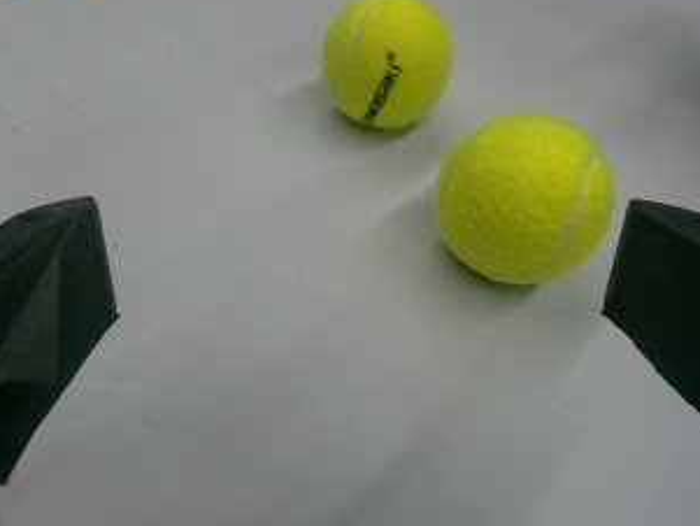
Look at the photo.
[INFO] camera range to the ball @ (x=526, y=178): 0.176 meters.
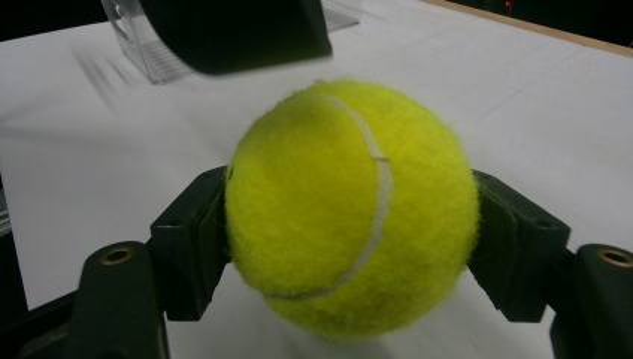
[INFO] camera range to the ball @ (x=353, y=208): 0.053 meters.
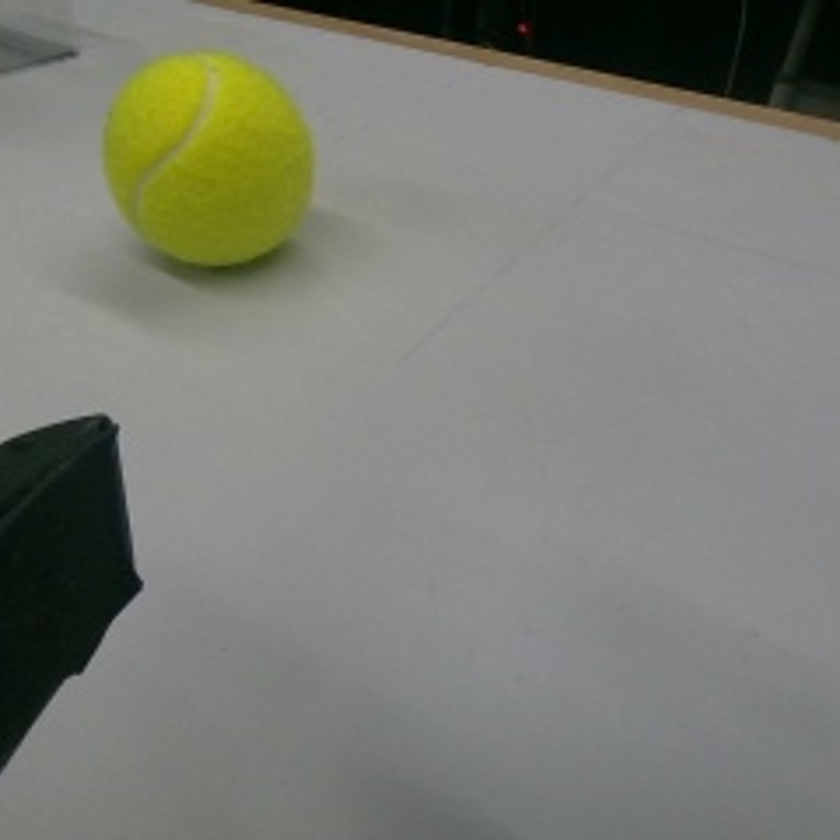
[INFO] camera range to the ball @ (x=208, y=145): 0.220 meters.
